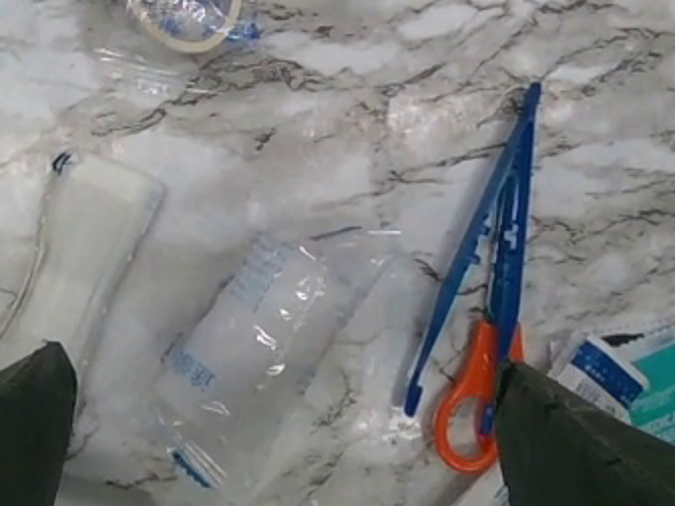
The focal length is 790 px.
**Question:** Based on this photo, what's the distance between the surface at (157, 231) and the surface at (211, 360), in centimeters? Answer in JSON.
**Answer:** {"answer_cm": 4.6}

**Question:** What's the range from the camera to the surface at (157, 231), in centimeters? Answer in JSON.
**Answer:** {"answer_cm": 22.5}

**Question:** Which lies at a shorter distance from the camera: the surface at (537, 316) or the surface at (15, 157)? Answer in JSON.
**Answer:** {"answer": "surface at (15, 157)"}

**Question:** Does the camera see the surface at (211, 360) from a shorter distance than the surface at (330, 460)? Answer in JSON.
**Answer:** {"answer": true}

**Question:** Let me know the depth of the surface at (117, 229). (Unit: centimeters) Answer in JSON.
**Answer:** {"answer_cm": 21.4}

**Question:** Range to the surface at (115, 125), in centimeters? Answer in JSON.
**Answer:** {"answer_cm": 22.1}

**Question:** Let me check the distance from the surface at (115, 125) to the surface at (537, 316). (Unit: centimeters) Answer in JSON.
**Answer:** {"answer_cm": 14.2}

